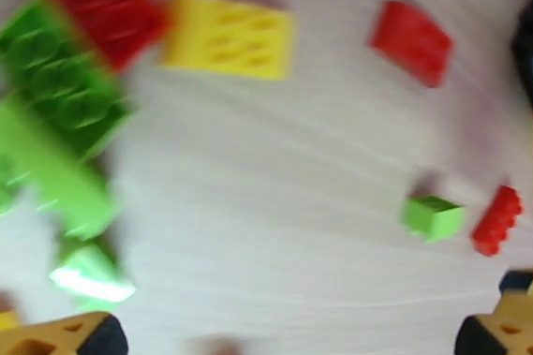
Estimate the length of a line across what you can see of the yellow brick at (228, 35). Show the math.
Physical size ≈ 3.1 cm
Edges: (224, 73), (233, 1)
Size in pixels = sqrt((233 - 224)^2 + (73 - 1)^2) = 73 px
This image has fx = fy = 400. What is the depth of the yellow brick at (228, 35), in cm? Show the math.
Distance from the camera = focal length * physical size / size in pixels = 400 * 3.1 / 73 = 17.0 cm
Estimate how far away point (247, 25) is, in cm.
16.4
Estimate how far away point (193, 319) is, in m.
0.205
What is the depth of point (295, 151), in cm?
21.4
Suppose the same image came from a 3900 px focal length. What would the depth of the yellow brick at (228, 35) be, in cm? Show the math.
Distance from the camera = focal length * physical size / size in pixels = 3900 * 3.1 / 73 = 165.6 cm
